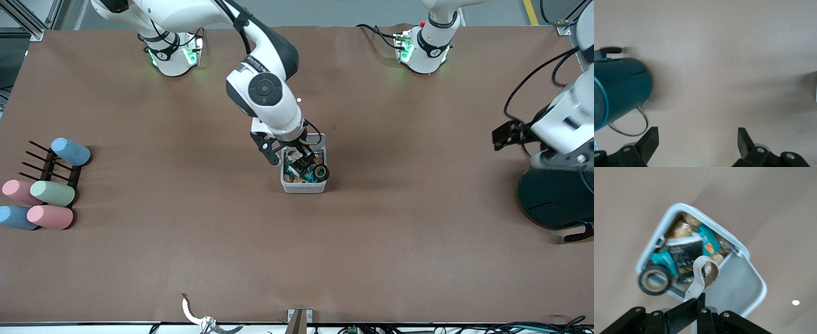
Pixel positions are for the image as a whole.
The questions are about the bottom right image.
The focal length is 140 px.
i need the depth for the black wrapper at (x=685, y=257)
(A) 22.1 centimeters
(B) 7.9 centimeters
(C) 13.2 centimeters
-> A
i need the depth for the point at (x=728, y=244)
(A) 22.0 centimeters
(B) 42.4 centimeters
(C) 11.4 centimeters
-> A
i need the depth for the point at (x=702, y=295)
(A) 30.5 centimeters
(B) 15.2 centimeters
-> B
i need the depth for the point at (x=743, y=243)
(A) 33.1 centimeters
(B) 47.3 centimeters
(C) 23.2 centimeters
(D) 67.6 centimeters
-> A
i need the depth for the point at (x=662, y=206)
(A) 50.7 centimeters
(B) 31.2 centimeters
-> B
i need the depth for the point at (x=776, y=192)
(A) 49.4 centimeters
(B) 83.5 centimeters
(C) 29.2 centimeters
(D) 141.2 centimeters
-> C
